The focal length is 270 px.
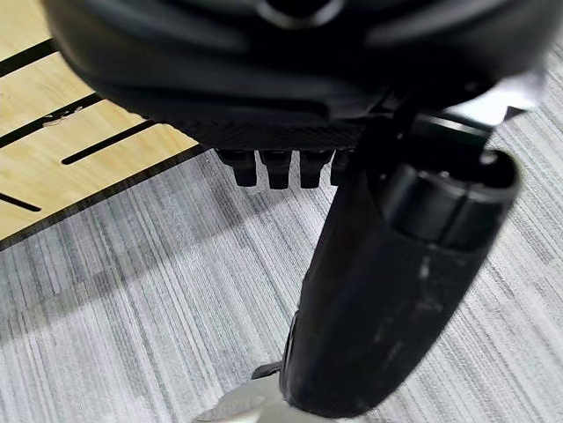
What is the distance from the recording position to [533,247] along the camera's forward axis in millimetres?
608

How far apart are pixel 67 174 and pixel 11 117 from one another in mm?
147

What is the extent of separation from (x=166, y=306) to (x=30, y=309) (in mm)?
307

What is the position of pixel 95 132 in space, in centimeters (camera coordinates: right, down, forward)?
(-33.2, -14.7, 44.3)

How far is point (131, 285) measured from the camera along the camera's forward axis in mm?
597

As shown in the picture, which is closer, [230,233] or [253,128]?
[253,128]

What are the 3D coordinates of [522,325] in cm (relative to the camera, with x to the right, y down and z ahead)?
(47.3, 21.8, 55.9)

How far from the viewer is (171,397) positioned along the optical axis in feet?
1.739

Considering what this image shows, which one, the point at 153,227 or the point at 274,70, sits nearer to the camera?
the point at 274,70

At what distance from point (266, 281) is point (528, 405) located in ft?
1.874

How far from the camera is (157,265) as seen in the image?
0.608m

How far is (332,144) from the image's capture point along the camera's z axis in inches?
2.99

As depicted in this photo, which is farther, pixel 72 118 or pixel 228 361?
pixel 228 361

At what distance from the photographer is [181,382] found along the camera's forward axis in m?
0.537

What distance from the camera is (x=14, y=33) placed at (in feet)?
0.918

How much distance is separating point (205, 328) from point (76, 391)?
0.283 m

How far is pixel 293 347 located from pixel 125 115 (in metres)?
0.508

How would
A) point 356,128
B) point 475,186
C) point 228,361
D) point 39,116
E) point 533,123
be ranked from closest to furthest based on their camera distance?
point 475,186 → point 356,128 → point 39,116 → point 228,361 → point 533,123

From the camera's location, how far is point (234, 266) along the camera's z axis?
23.77 inches

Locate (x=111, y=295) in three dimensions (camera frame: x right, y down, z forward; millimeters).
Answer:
(-407, 164, 591)

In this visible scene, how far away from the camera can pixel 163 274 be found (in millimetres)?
602

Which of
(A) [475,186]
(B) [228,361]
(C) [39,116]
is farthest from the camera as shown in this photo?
(B) [228,361]

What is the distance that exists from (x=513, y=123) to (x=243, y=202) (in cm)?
73.1
